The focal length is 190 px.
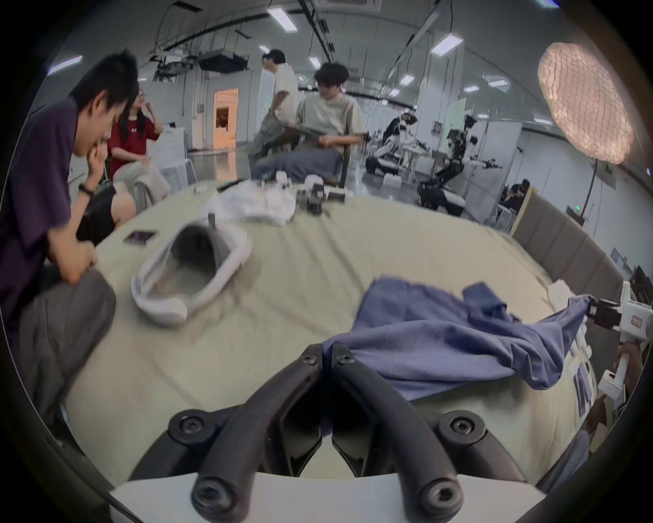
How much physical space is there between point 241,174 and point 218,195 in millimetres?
2754

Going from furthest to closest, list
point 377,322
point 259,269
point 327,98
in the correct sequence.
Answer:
point 327,98
point 259,269
point 377,322

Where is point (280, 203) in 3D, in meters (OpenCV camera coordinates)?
(-0.147, -0.183, 0.574)

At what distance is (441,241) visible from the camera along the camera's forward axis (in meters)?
0.61

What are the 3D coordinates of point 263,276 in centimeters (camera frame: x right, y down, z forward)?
(-12.7, 2.8, 37.1)

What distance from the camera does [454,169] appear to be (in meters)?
2.04

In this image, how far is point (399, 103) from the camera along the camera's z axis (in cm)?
447.3

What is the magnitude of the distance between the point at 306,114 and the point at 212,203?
42.40 inches

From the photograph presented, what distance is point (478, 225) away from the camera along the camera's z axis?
87.5cm

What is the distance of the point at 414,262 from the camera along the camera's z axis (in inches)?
18.90

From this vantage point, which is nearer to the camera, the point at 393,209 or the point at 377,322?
the point at 377,322

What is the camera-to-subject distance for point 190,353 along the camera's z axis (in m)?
0.22

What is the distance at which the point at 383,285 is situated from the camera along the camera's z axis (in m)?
0.39

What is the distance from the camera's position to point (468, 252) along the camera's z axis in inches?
23.13

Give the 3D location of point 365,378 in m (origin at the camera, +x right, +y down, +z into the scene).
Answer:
(0.016, 0.049, 0.071)

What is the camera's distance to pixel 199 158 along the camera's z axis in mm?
4000

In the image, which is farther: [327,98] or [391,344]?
[327,98]

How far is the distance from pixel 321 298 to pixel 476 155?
3415 millimetres

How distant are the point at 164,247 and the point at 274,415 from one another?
31.1cm

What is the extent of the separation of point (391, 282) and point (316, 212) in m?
0.36

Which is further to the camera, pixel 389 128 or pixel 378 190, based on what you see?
pixel 389 128

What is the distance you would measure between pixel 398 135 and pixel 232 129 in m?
5.45

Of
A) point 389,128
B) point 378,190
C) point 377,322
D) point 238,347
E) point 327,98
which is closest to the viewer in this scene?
point 238,347
